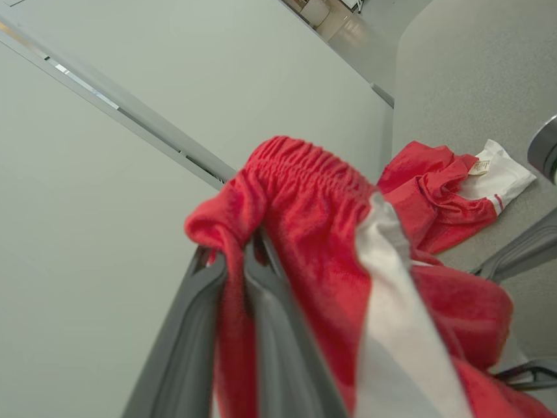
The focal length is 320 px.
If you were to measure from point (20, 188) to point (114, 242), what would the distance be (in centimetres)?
17.3

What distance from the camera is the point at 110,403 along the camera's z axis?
1.389 feet

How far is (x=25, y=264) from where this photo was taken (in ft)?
1.35

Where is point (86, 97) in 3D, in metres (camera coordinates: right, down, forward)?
(-0.395, -0.233, 0.598)

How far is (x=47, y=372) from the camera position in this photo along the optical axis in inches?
15.16

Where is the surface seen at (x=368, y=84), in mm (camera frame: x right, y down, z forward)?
(389, -546, 1458)

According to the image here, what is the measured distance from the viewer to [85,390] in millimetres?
410

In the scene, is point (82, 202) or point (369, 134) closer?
point (82, 202)

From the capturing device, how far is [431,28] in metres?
0.97

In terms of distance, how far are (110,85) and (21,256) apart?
419mm

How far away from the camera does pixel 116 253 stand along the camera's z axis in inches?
20.32

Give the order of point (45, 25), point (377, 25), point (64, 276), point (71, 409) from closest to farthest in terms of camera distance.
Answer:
point (71, 409)
point (64, 276)
point (45, 25)
point (377, 25)

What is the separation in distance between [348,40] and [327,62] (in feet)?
7.03

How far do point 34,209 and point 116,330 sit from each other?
23.8 centimetres

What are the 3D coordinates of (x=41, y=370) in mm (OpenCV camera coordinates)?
(-324, 225, 381)

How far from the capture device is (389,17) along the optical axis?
8.573 ft

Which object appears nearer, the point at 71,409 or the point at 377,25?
the point at 71,409

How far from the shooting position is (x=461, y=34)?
805 mm

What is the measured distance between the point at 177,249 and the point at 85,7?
639 millimetres

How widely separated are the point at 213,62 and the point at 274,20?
47.0 centimetres

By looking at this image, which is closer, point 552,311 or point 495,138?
point 552,311

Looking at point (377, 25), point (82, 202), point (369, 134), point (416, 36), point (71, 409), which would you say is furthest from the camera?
point (377, 25)

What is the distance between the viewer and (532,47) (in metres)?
0.59
